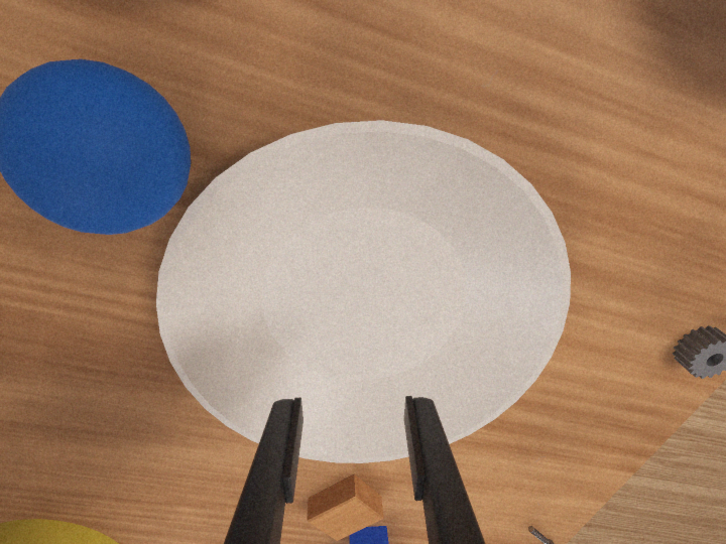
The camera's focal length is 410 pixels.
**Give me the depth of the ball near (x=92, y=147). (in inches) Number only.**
3.8

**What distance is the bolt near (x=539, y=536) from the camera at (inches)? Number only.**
10.5

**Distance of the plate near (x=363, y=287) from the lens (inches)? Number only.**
6.5

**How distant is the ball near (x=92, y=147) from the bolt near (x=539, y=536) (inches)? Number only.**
12.5

